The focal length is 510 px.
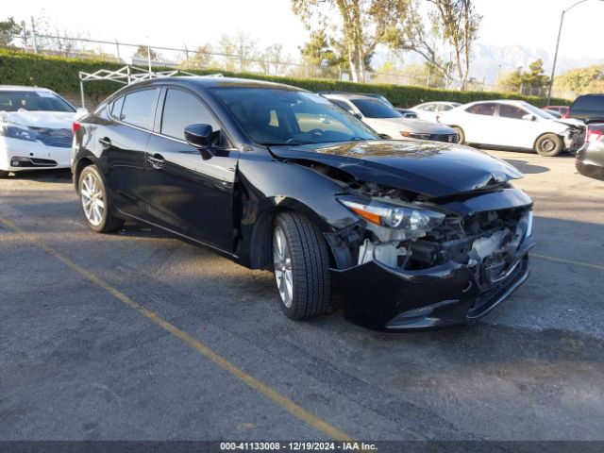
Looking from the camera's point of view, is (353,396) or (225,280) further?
(225,280)

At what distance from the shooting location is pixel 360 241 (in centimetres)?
302

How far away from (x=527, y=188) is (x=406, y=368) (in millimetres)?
6980

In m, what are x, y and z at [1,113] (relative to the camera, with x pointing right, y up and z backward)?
(-4.88, 1.83, -8.23)

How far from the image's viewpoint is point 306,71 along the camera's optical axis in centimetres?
2808

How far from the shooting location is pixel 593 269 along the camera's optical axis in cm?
471

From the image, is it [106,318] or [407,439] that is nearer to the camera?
[407,439]

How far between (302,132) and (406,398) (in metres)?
2.30

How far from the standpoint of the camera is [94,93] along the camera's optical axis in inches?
795

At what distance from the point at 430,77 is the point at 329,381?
36.2m

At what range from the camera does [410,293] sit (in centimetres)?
287

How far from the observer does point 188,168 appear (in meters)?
4.06

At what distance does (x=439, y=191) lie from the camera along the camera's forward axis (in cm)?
296

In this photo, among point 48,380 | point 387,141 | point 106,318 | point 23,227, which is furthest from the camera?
point 23,227

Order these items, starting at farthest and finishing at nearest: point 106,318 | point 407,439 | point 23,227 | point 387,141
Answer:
point 23,227, point 387,141, point 106,318, point 407,439

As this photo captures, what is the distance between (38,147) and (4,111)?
113 centimetres

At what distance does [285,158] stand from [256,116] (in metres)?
0.75

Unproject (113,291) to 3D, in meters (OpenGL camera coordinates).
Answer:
(-1.50, -0.52, -4.04)

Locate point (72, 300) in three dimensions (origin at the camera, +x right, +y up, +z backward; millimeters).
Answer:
(-1746, -563, -3855)

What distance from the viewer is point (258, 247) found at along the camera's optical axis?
3.69m

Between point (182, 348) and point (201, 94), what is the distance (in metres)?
2.10

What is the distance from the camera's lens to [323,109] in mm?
4695
